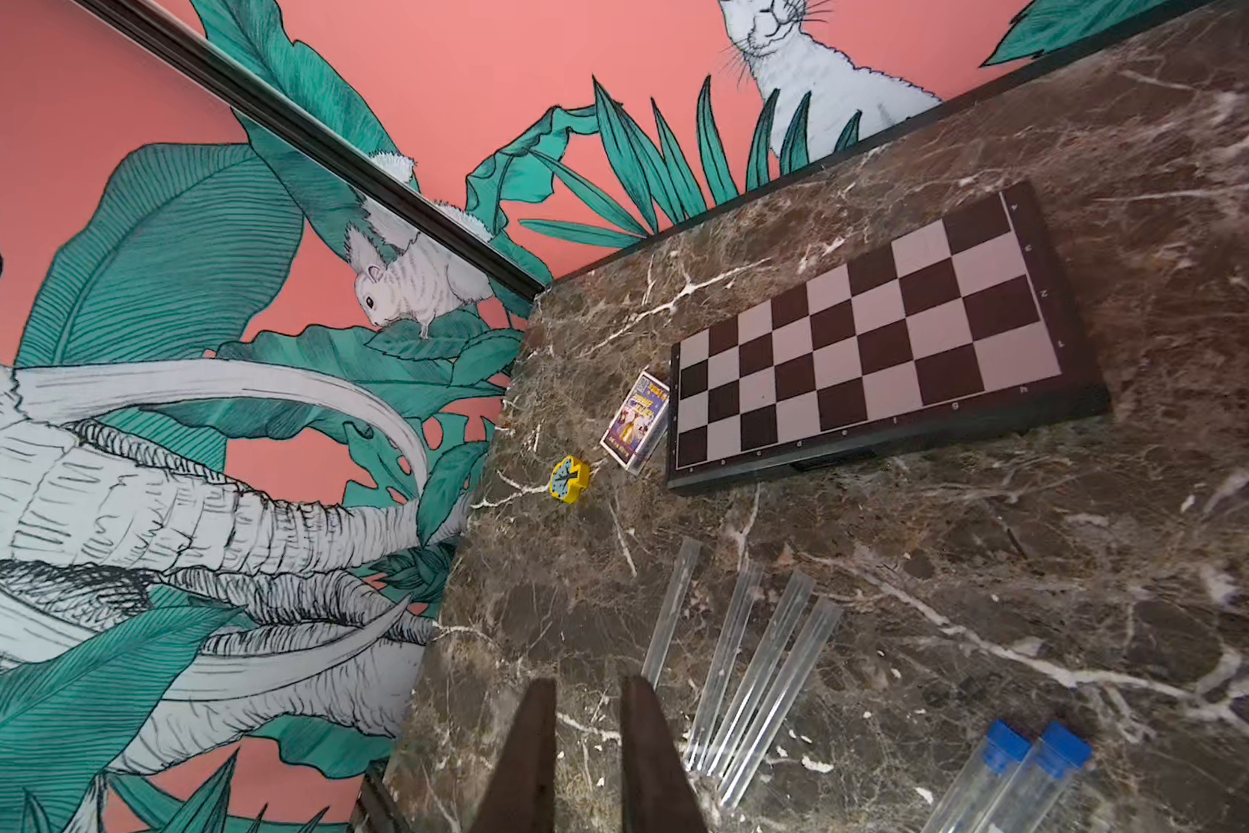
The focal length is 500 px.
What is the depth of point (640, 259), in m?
0.660
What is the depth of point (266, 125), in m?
0.665
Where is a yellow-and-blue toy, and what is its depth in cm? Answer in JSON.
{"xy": [571, 471], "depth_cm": 58.1}
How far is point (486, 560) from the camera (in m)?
0.678
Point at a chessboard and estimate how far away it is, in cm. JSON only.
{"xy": [926, 346], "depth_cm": 32.3}
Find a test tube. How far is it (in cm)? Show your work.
Pixel: (825, 614)
Endpoints: (721, 807), (833, 601)
Span in the image = √((833 - 721)² + (807 - 601)²) = 234 px
Physical span ≈ 15.2 cm
Distance = focal length × physical span / span in the image = 500 × 15.2 / 234 = 32.5 cm
